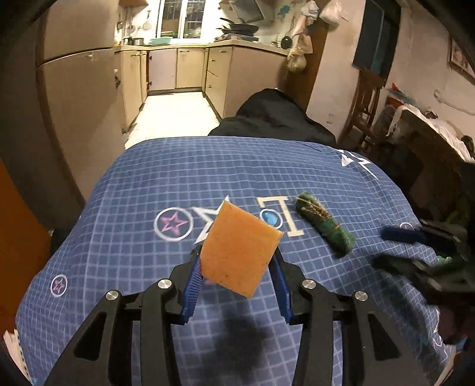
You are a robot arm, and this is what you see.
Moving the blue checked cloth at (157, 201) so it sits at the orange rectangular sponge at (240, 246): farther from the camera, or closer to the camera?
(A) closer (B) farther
A
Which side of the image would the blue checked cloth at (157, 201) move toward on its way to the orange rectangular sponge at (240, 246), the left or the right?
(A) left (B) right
B
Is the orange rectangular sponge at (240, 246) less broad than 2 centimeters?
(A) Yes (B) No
B
